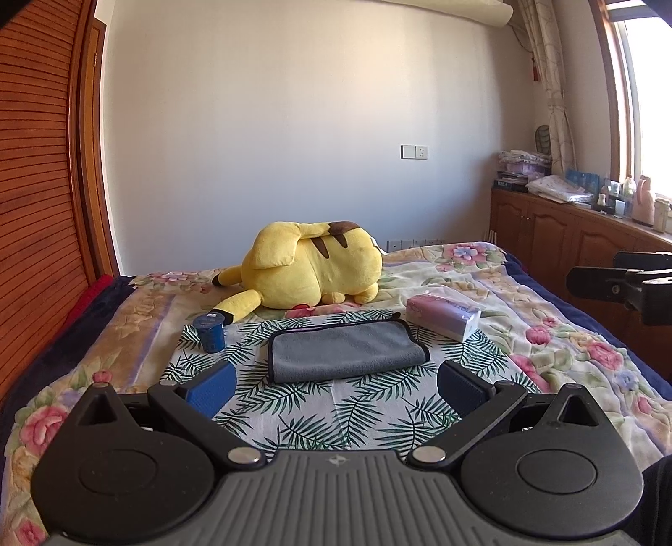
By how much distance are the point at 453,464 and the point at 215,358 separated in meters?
0.605

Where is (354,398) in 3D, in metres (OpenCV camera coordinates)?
(0.025, 0.175, 0.485)

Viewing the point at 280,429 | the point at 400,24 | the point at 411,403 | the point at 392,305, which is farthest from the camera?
the point at 400,24

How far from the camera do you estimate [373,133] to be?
1.656 meters

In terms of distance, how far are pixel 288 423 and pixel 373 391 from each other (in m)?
0.152

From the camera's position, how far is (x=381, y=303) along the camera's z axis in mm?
860

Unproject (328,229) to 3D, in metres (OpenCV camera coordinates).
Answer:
(-0.029, -0.165, 0.830)

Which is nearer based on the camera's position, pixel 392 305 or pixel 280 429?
pixel 280 429

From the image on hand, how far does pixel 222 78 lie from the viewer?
1.382 meters

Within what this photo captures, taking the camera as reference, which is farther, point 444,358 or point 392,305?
point 392,305

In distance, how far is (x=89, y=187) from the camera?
1287mm

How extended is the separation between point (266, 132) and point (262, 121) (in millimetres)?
73

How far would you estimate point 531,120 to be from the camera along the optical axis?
66.24 inches

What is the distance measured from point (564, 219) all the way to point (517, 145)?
0.827 m

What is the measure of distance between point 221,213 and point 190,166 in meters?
0.343

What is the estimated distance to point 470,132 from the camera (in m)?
1.702

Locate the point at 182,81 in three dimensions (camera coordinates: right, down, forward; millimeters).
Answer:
(-902, -1207, 1332)

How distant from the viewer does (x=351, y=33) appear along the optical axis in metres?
1.387

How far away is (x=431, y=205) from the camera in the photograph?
73.56 inches

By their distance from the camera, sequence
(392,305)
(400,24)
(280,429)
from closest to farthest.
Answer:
(280,429) → (392,305) → (400,24)

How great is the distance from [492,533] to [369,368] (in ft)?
1.685

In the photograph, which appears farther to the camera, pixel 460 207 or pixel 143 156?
pixel 460 207

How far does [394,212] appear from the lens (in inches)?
73.16
